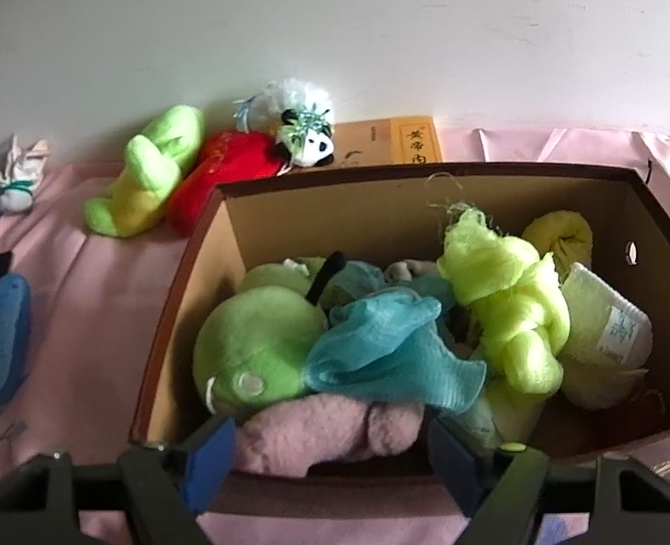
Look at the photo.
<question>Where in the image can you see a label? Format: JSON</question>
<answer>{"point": [606, 331]}</answer>
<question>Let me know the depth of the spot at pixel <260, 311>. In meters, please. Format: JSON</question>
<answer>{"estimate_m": 0.250}</answer>
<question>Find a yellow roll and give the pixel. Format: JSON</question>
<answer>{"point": [560, 232]}</answer>
